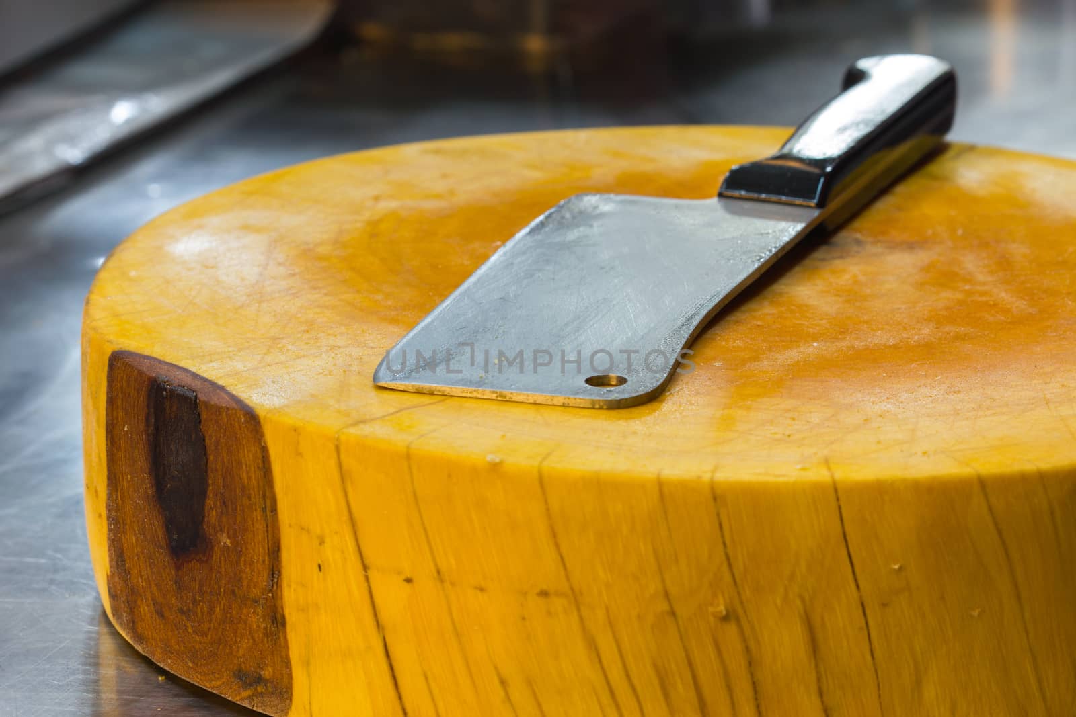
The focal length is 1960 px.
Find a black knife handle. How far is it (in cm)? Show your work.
Pixel: (857, 136)
Opposite edges: (721, 195), (953, 74)
Size in the image = √((953 − 721)² + (195 − 74)²) = 262 px
Real size ≈ 10.2 cm
Depth = focal length × real size / size in the image = 1960 × 10.2 / 262 = 76.3 cm
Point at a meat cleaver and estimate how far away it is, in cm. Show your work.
Pixel: (666, 257)
Opposite edges: (387, 386), (955, 93)
Size in the image = √((955 − 387)² + (386 − 93)²) = 639 px
Real size ≈ 21.5 cm
Depth = focal length × real size / size in the image = 1960 × 21.5 / 639 = 65.9 cm
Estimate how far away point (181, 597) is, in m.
0.636
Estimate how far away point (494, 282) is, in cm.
64.9
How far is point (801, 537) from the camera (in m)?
0.553
